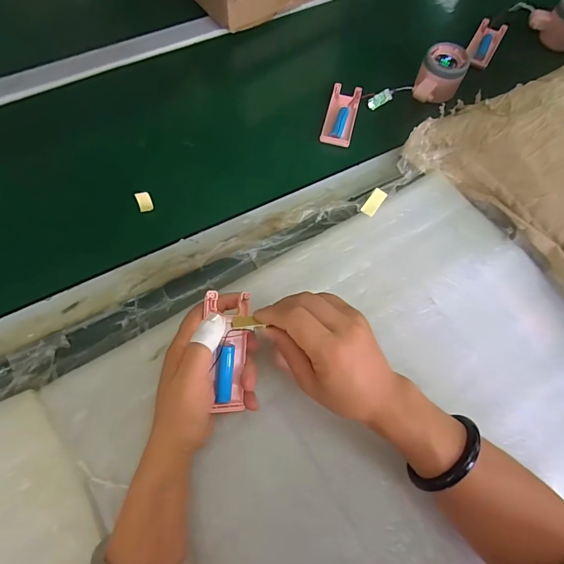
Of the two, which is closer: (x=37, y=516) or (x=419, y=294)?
(x=37, y=516)

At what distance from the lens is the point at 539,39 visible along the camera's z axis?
0.594 metres

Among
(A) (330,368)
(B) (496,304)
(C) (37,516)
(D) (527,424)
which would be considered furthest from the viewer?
(B) (496,304)

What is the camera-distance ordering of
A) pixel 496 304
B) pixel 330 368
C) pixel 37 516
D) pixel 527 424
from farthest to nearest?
pixel 496 304 > pixel 527 424 > pixel 37 516 > pixel 330 368

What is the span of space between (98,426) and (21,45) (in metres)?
0.787

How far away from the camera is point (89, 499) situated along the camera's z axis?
334mm

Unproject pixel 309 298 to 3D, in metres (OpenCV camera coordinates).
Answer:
(0.021, 0.013, 0.299)

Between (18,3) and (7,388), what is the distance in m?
0.731

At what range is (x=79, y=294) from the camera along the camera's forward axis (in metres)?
0.410

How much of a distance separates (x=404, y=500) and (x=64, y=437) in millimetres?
313

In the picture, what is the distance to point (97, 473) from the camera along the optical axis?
0.343m

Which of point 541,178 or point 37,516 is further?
point 541,178

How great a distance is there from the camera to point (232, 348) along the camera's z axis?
0.332 m

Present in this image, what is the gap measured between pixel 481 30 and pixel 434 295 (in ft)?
1.486

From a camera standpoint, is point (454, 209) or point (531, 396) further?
point (454, 209)

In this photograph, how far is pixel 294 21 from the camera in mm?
618

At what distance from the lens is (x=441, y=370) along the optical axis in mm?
388

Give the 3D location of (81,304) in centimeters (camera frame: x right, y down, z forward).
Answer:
(-21.1, 2.4, 40.6)

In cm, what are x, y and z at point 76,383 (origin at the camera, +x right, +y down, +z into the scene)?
(-19.7, 9.8, 37.1)

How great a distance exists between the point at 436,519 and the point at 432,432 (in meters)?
0.106

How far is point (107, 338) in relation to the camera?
393 millimetres

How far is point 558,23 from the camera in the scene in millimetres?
571

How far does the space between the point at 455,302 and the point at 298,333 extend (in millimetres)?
222
